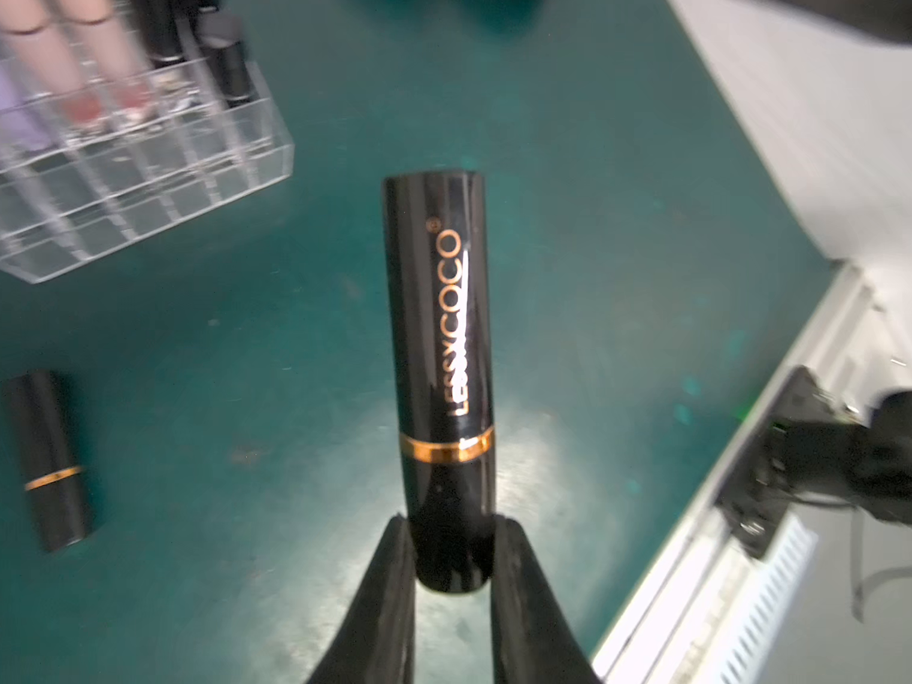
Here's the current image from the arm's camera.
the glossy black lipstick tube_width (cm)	1.9
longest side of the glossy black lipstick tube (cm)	7.9
